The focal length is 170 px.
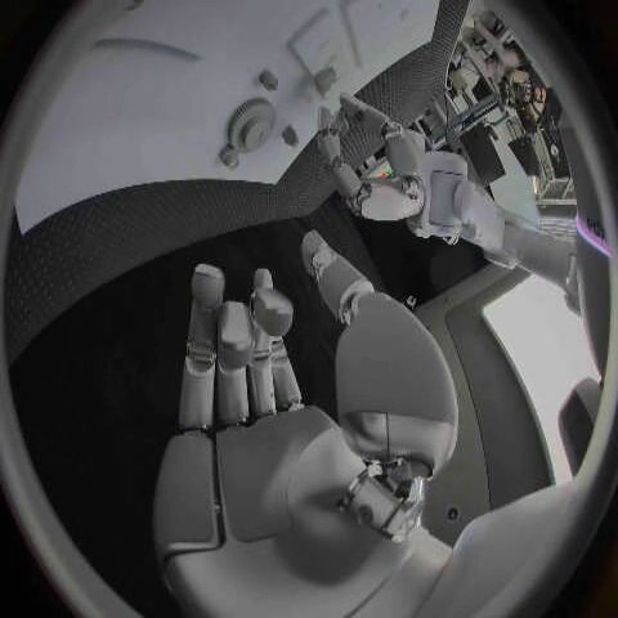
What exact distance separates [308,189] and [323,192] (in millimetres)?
143

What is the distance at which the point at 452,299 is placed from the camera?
1.933 m

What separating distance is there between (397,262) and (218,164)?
280.2cm

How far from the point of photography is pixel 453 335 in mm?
1661

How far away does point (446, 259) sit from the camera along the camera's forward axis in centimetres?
204.8

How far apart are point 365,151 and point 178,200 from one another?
0.552 metres

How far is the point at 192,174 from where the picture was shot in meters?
0.160

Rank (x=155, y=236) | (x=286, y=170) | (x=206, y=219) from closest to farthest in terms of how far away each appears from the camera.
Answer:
1. (x=155, y=236)
2. (x=206, y=219)
3. (x=286, y=170)

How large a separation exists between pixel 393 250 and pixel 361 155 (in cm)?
235.5

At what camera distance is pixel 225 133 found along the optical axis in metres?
0.145

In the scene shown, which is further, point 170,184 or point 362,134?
point 362,134

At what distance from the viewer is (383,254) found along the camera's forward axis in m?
2.556

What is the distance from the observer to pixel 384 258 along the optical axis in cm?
255.3

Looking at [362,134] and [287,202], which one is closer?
[362,134]

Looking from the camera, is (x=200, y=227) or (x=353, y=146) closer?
(x=200, y=227)

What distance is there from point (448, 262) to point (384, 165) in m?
1.834

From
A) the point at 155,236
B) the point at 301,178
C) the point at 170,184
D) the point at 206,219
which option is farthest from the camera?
the point at 301,178

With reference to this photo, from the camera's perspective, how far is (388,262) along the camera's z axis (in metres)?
2.532

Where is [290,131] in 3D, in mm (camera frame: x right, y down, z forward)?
(-20, -206, 202)

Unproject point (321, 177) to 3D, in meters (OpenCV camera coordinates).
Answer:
(0.050, -0.311, 0.456)

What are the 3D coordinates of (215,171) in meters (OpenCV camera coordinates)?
(-0.118, -0.146, 0.186)

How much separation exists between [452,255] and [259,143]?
2.947m

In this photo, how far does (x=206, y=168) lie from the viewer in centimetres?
16.9
